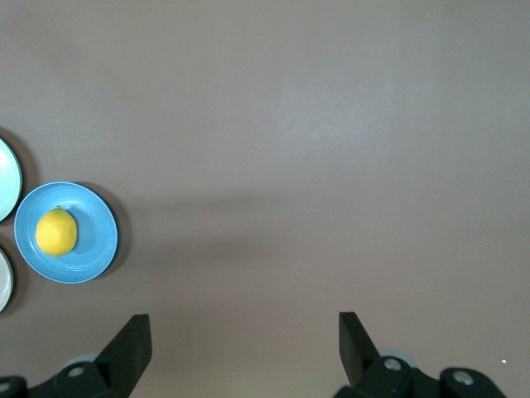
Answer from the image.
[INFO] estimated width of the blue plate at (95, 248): 20 centimeters
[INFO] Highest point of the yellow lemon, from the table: 6 centimeters
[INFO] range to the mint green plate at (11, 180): 60 centimeters
